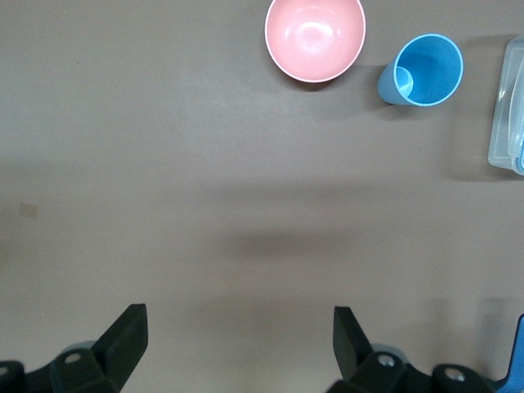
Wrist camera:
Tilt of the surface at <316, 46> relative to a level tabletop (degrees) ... 5
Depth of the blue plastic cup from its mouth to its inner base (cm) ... 10.2
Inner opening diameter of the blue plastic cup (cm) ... 7.4
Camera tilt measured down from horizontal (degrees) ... 79
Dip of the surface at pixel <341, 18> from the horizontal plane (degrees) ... 45
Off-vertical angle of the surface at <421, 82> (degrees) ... 7
